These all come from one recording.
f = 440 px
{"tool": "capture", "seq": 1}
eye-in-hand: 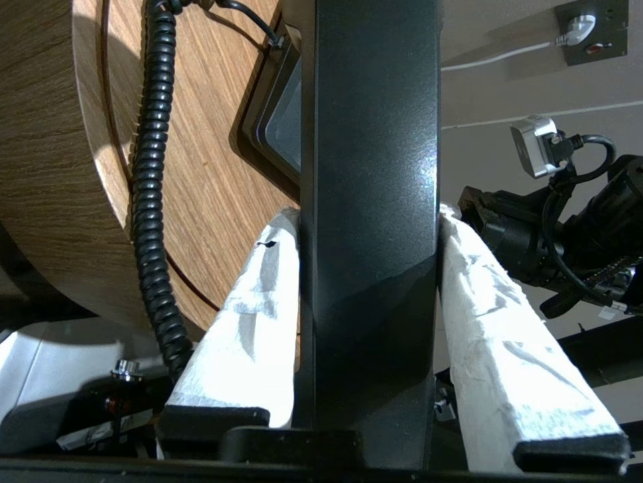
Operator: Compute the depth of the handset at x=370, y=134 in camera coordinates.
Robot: 119 mm
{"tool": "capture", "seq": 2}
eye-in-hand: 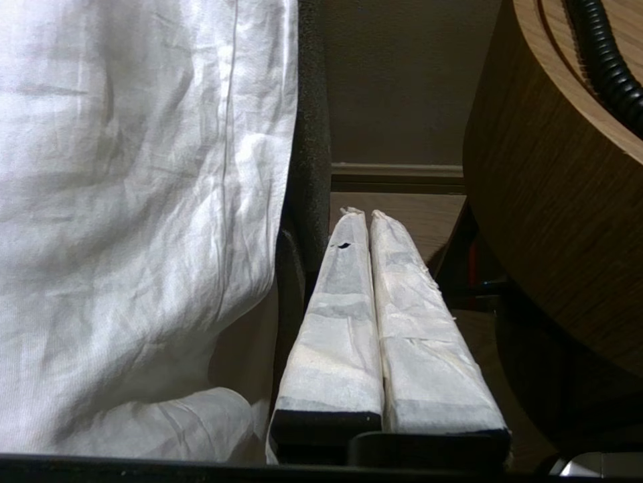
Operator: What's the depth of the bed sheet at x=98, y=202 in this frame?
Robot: 167 mm
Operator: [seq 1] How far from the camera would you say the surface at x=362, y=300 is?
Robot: 122 mm
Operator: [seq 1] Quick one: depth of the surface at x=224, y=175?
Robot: 296 mm
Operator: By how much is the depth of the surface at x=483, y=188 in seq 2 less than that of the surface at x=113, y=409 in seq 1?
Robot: 160 mm
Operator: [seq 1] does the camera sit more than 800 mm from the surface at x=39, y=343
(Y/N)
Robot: N
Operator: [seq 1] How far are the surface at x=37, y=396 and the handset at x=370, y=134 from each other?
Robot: 486 mm
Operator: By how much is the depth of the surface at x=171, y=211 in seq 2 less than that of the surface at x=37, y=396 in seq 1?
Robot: 249 mm
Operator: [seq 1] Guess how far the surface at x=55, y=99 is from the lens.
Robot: 218 mm
